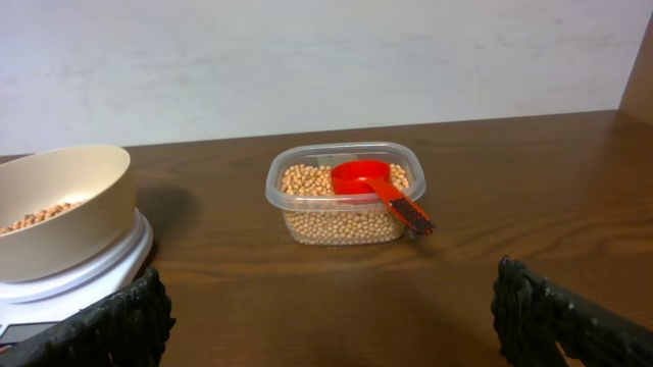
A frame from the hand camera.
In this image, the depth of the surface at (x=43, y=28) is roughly 51.5 centimetres.
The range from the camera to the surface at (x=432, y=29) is 53.8 centimetres.
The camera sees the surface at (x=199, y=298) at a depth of 30.7 centimetres.
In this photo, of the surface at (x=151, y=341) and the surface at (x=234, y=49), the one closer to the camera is the surface at (x=151, y=341).
